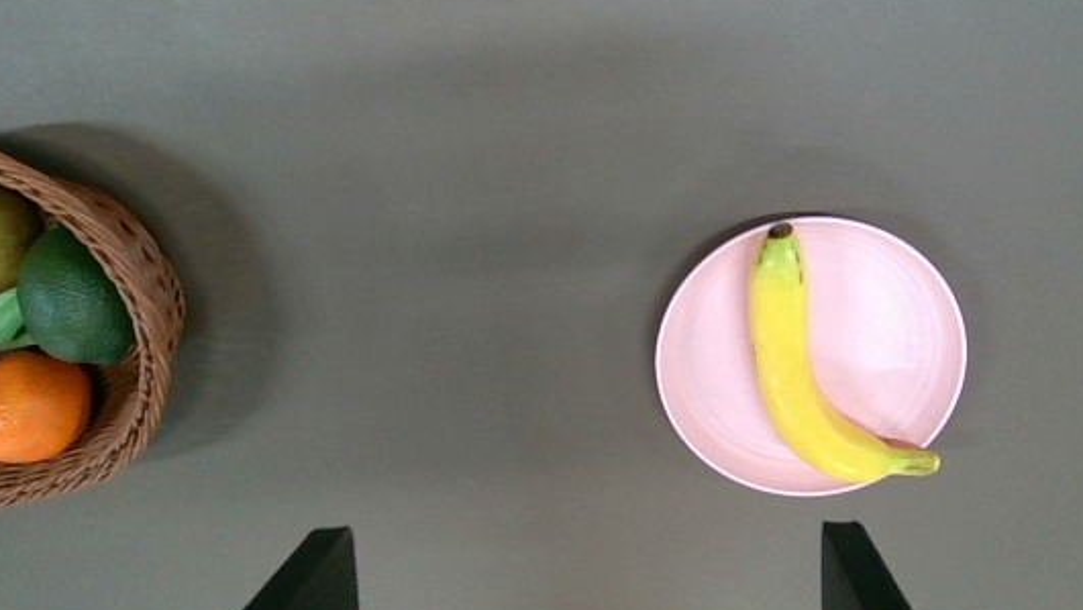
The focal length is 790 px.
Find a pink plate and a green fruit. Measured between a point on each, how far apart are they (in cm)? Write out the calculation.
Pink plate: pixel (888, 339), depth ~ 52.4 cm
Green fruit: pixel (72, 307), depth ~ 48.0 cm
Difference in the image plane ~ 51.4 cm
Depth difference = 52.4 - 48.0 = 4.4 cm
Total distance = sqrt(difference in the image plane**2 + depth difference**2) = sqrt(51.4**2 + 4.4**2) = 51.6 cm
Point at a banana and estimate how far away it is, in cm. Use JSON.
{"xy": [824, 439], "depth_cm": 52.1}
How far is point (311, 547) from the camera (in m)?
0.14
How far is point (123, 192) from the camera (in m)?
0.53
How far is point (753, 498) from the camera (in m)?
0.57
